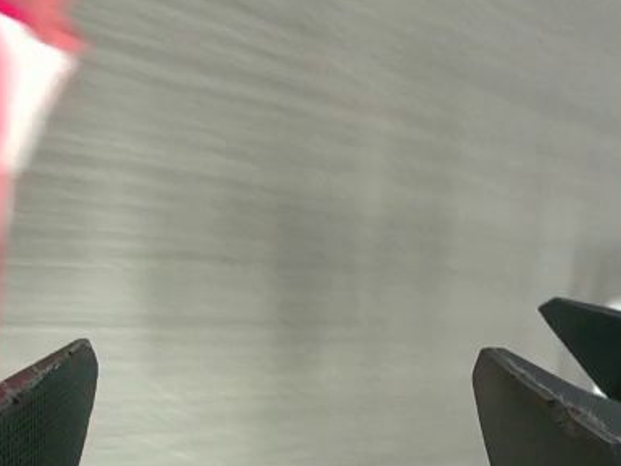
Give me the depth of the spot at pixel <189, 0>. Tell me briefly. Estimated at 15.1 inches.
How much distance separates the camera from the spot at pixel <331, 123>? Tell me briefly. Depth: 17.6 inches.
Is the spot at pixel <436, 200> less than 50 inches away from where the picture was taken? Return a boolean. true
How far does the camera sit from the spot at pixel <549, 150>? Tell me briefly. 23.4 inches, roughly.
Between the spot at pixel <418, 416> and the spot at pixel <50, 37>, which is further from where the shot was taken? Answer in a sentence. That would be the spot at pixel <418, 416>.
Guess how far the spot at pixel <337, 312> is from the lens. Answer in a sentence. The camera is 18.0 inches from the spot at pixel <337, 312>.
